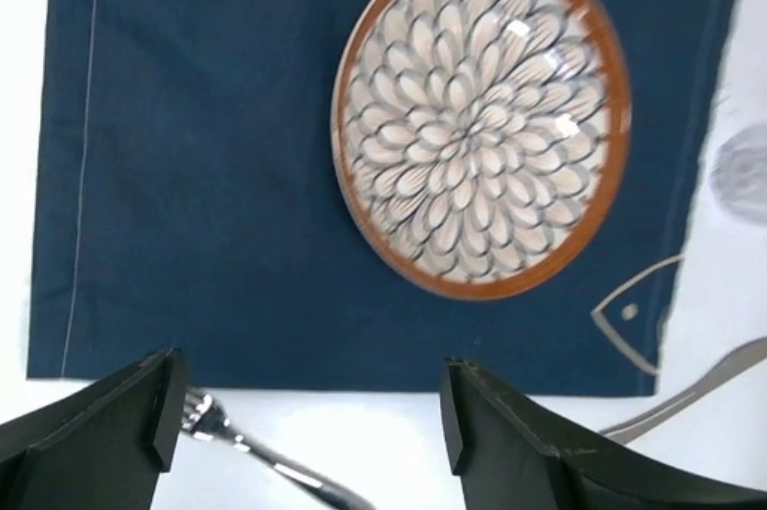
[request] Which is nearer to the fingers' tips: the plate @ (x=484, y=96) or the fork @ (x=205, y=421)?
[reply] fork
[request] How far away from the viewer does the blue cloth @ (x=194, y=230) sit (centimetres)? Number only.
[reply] 33.1
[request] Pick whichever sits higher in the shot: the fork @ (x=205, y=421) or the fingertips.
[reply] the fingertips
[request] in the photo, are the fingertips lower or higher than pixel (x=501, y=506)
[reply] higher
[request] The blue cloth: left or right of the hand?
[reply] left
